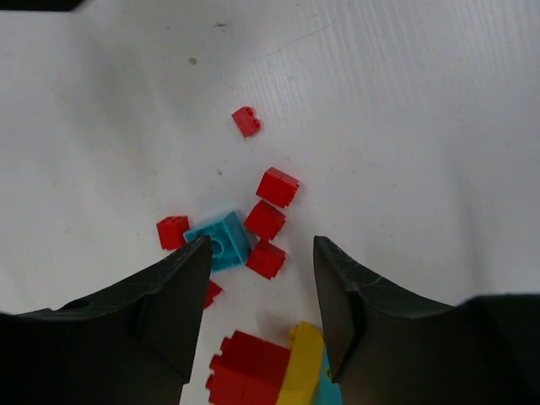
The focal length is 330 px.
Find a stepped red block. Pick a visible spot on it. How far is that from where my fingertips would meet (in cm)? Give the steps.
Where the fingertips would meet: at (259, 243), depth ~ 14.9 cm
Stepped red block: at (265, 221), depth ~ 20.2 cm
Ahead = object depth - fingertip depth = 20.2 - 14.9 = 5.3 cm
Right of the fingertips ~ 0.2 cm
Down from the fingertips ~ -0.8 cm
Total distance = sqrt(ahead**2 + right**2 + down**2) = sqrt(5.3**2 + 0.2**2 + (-0.8)**2) = 5.4 cm
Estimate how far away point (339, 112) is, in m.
0.187
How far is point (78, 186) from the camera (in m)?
0.250
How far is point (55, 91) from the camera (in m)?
0.231
